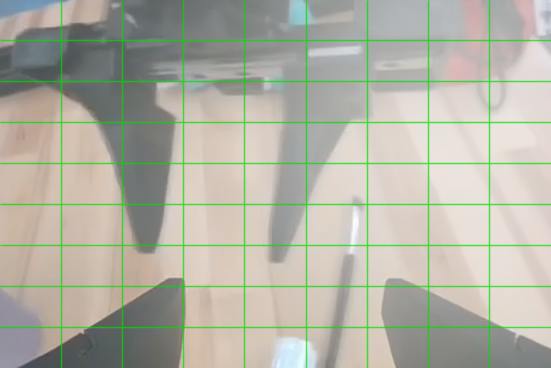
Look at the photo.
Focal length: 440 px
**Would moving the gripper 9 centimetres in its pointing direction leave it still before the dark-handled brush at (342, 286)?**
yes

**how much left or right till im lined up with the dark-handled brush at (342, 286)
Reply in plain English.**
Something like 5.0 centimetres right.

